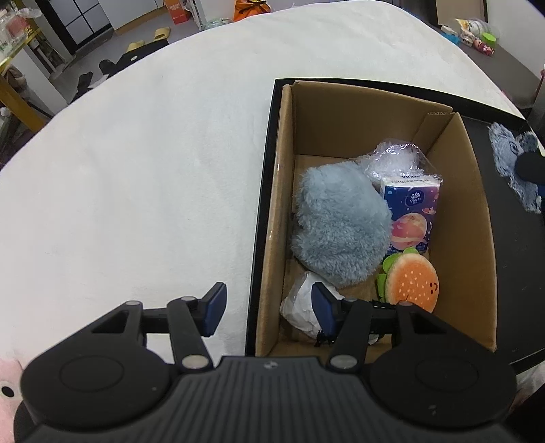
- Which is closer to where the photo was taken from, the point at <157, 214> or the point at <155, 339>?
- The point at <155, 339> sits closer.
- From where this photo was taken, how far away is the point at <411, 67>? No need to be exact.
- The camera is 29 cm from the point at <411, 67>.
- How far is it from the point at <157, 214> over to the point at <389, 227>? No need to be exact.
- Straight line: 23 cm.
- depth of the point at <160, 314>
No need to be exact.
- About 9 cm from the camera.
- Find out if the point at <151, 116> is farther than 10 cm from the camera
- Yes
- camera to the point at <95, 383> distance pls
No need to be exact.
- Roughly 4 cm from the viewpoint.
